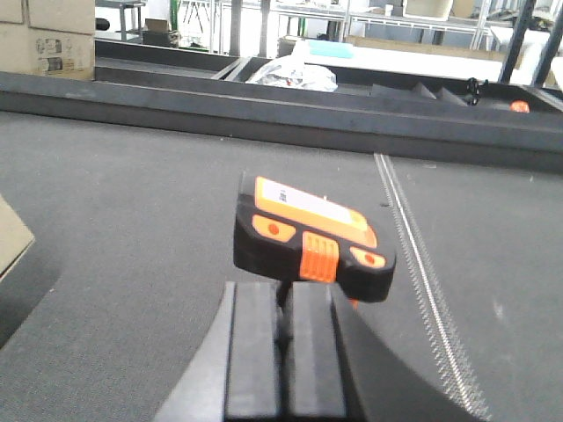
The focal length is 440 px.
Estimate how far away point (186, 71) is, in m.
1.67
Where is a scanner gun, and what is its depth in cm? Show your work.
Location: (312, 242)
Edge pixels: (236, 217), (393, 273)
Size in pixels = sqrt((393 - 236)**2 + (273 - 217)**2) = 167 px
Actual size ~ 9.4 cm
Depth = focal length * actual size / size in pixels = 440 * 9.4 / 167 = 24.8 cm
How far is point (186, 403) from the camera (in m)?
0.08
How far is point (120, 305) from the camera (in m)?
0.42
